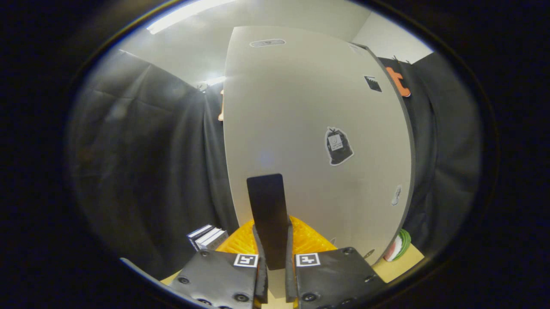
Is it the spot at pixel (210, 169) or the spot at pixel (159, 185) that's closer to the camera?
spot at pixel (159, 185)
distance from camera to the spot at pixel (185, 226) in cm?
51.0
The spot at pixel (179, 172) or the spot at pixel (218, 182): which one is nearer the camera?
spot at pixel (179, 172)
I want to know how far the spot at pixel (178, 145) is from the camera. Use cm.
55.9
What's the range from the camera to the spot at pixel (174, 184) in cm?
52.4
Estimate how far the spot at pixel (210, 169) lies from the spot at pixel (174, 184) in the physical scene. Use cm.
22.6
